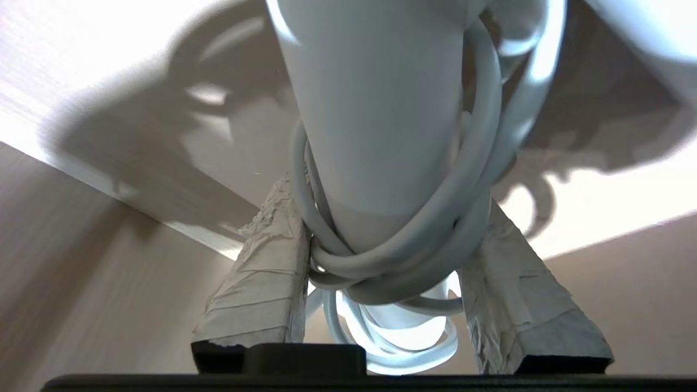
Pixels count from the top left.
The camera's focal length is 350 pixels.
**Question:** Which one is more in the foreground, the surface at (127, 114) or the surface at (637, 207)?
**Answer:** the surface at (127, 114)

**Question:** In this image, is the surface at (44, 286) over 300 millimeters away from the camera?
**Answer:** nope

**Question:** Along the camera's optical axis, how much farther is the surface at (123, 271) than the surface at (113, 118)?
**Answer:** 26 millimeters

**Question:** please estimate depth for the surface at (26, 133)
**Answer:** 130 millimeters

**Question:** What's the camera depth reading for the surface at (200, 140)?
**Answer:** 127 millimeters

**Question:** How far is it from the surface at (123, 271) over to the surface at (26, 133)?
**Answer:** 63 millimeters

